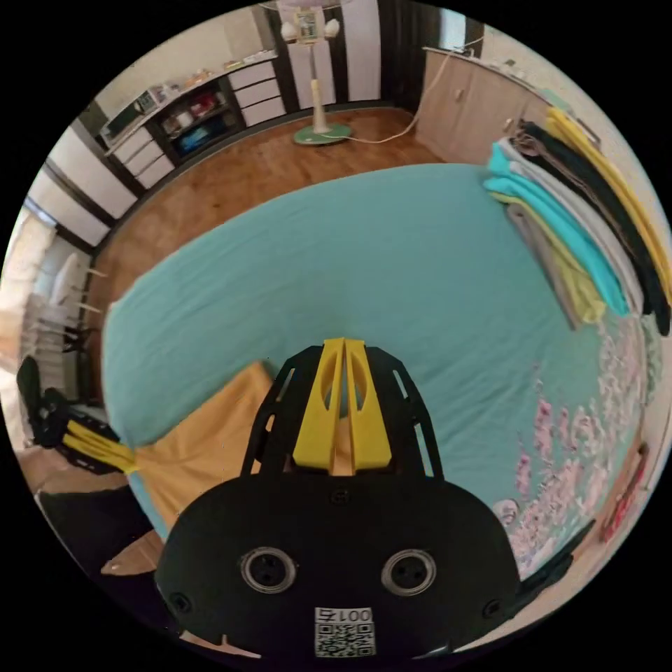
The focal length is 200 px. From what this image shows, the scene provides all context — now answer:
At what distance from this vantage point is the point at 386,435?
6.5cm

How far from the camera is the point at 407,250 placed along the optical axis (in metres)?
0.218

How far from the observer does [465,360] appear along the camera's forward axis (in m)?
0.196

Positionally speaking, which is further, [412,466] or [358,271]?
[358,271]

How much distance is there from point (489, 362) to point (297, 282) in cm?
24.7

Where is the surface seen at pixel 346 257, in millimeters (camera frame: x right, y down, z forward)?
(10, -98, 219)

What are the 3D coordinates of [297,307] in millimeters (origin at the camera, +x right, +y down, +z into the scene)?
(-45, -38, 212)

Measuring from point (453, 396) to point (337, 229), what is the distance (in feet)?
0.798

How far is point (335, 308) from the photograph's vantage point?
21.0 centimetres

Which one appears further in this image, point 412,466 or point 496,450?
point 496,450

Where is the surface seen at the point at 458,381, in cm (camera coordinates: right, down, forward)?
(13.5, 4.5, 19.3)

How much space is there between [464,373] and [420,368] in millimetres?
56

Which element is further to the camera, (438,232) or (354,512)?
(438,232)

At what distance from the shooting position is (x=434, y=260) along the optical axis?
0.215m

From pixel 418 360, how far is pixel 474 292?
0.119 metres

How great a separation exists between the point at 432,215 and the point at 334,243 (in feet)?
0.490

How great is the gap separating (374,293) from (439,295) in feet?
0.257

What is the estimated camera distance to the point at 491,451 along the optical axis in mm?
177

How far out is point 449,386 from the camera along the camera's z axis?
0.193 meters

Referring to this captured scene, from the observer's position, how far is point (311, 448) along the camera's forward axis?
0.062 meters

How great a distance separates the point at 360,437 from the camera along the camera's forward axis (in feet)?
0.215
